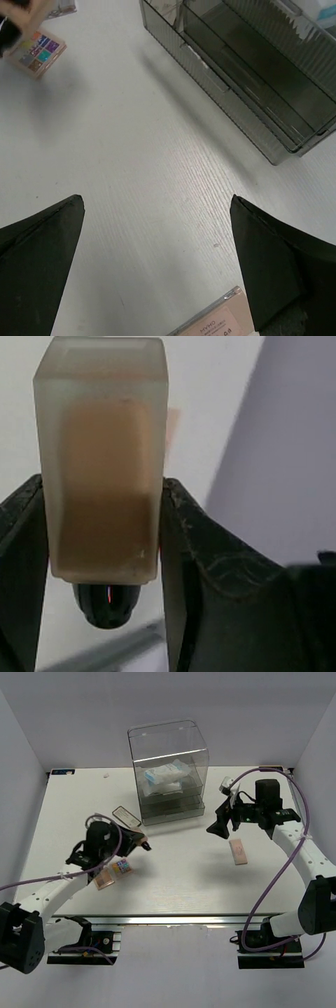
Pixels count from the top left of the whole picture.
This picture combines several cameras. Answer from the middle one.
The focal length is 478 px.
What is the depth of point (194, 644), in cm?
6.4
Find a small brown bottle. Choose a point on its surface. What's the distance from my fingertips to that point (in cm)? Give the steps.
Where the fingertips would meet: at (105, 487), depth ≈ 14.9 cm
Small brown bottle: at (102, 455), depth ≈ 12.3 cm
Forward = object depth - fingertip depth = 12.3 - 14.9 = -2.6 cm
Right of the fingertips ≈ 0.0 cm
Down from the fingertips ≈ -1.1 cm
Straight-line distance = √(forward² + right² + down²) = √((-2.6)² + 0.0² + (-1.1)²) = 2.8 cm
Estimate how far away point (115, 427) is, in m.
0.119
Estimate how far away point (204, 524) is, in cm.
10.1
